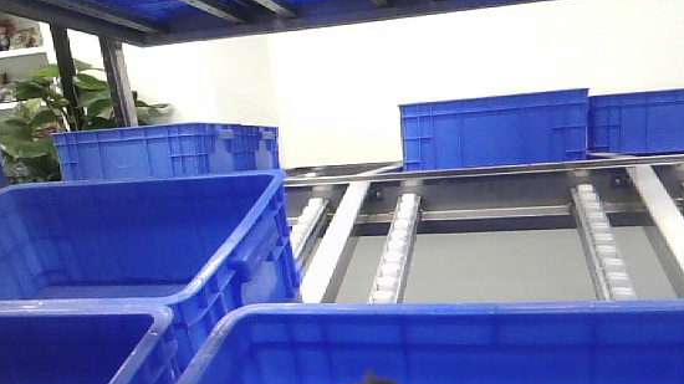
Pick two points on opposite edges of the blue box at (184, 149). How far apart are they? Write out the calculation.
Actual size ≈ 60.8 cm
Edges: (58, 157), (277, 144)
Apparent size = √((277 - 58)² + (157 - 144)²) = 219 px
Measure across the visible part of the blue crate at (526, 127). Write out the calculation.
Actual size ≈ 39.5 cm
Edges: (403, 138), (585, 124)
Apparent size = √((585 - 403)² + (138 - 124)²) = 183 px
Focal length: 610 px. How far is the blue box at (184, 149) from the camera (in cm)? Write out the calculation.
Depth = focal length · actual size / apparent size = 610 · 60.8 / 219 = 169.4 cm
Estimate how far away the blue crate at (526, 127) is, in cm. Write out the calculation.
Depth = focal length · actual size / apparent size = 610 · 39.5 / 183 = 131.7 cm
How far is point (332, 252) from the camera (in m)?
0.888
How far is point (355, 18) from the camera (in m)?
1.886
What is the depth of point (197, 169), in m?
1.568
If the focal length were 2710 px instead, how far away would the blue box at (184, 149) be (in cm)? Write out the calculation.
Depth = focal length · actual size / apparent size = 2710 · 60.8 / 219 = 752.4 cm
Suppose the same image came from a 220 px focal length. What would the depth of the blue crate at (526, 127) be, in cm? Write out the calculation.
Depth = focal length · actual size / apparent size = 220 · 39.5 / 183 = 47.5 cm
